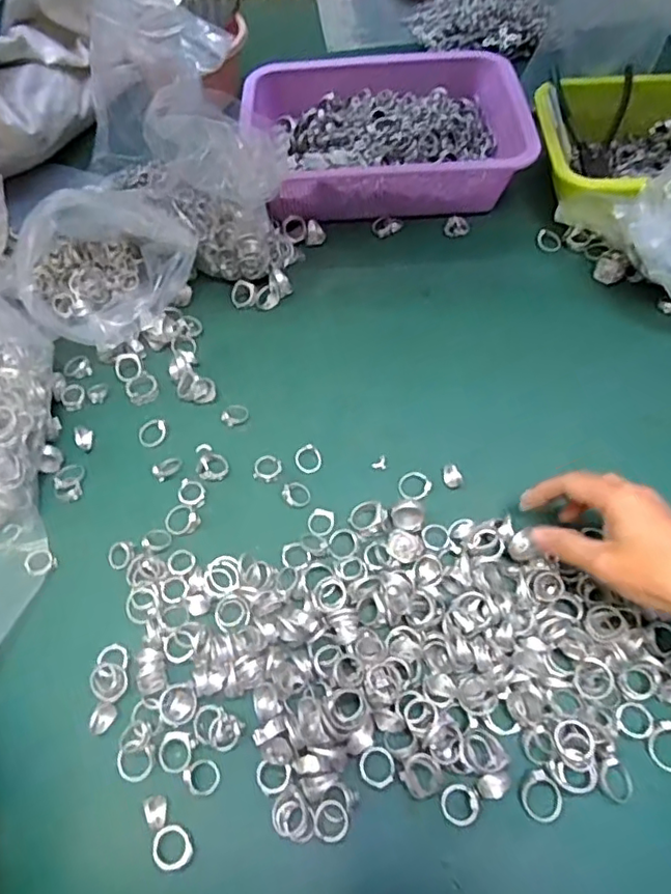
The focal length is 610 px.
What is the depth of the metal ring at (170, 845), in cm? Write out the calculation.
Edges: (173, 823), (173, 872)
Actual size ≈ 2.9 cm
Size in pixels = 872 - 823 = 49 px
Distance from the camera = focal length · actual size / size in pixels = 610 · 2.9 / 49 = 36.1 cm
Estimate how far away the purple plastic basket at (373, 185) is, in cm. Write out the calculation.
Edges: (240, 118), (527, 102)
Actual size ≈ 32.5 cm
Size in pixels = √((527 - 240)² + (118 - 102)²) = 287 px
Distance from the camera = focal length · actual size / size in pixels = 610 · 32.5 / 287 = 69.1 cm
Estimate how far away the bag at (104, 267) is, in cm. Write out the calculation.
Edges: (12, 263), (194, 263)
Actual size ≈ 17.0 cm
Size in pixels = 194 - 12 = 182 px
Distance from the camera = focal length · actual size / size in pixels = 610 · 17.0 / 182 = 57.0 cm
